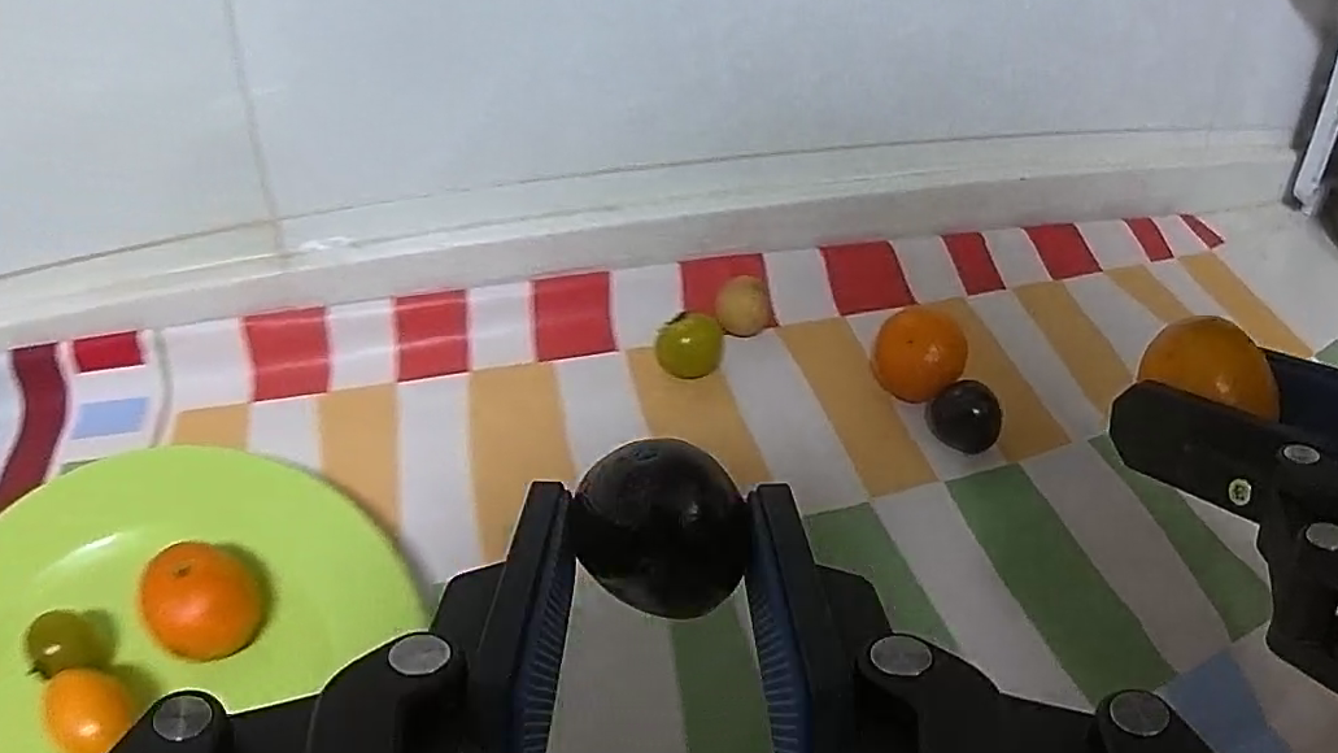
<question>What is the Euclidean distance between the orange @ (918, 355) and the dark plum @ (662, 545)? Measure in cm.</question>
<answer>Approx. 23.8 centimetres.</answer>
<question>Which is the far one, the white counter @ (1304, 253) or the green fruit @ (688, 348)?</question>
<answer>The white counter.</answer>
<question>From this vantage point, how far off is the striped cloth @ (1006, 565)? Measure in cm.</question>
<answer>Approx. 26.4 centimetres.</answer>
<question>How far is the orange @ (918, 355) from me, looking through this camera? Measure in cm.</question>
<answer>Approx. 32.0 centimetres.</answer>
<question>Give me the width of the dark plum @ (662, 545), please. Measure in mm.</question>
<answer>Approx. 29 millimetres.</answer>
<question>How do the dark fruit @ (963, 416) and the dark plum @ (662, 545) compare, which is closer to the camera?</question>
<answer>The dark plum.</answer>
